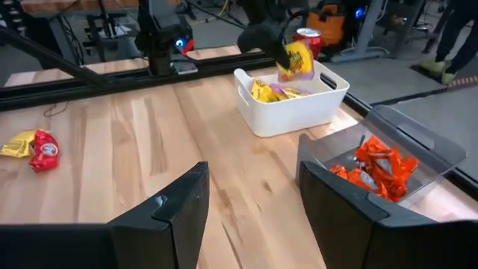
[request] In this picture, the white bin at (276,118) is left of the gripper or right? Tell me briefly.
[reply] That's right.
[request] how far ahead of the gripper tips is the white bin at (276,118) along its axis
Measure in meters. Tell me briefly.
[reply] Roughly 0.311 m ahead of the tips.
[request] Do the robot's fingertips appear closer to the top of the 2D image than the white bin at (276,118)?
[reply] No.
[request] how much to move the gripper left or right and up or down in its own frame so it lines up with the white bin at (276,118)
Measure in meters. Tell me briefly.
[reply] You'd move 0.057 m right and 0.070 m down.
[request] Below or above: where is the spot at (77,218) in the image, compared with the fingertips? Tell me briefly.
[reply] In the image, the spot at (77,218) is below the fingertips.
